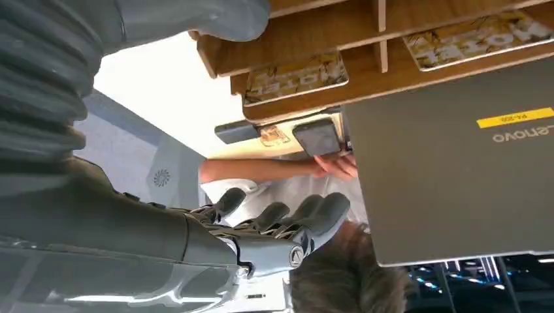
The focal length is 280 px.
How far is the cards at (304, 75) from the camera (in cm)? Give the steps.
Real span ≈ 5.3 cm
Endpoints: (245, 89), (345, 66)
Span in the image = √((345 - 245)² + (89 - 66)²) = 103 px
Depth = focal length · real span / span in the image = 280 · 5.3 / 103 = 14.4 cm
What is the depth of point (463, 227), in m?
0.255
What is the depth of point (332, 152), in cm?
60.6
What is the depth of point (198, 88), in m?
0.383
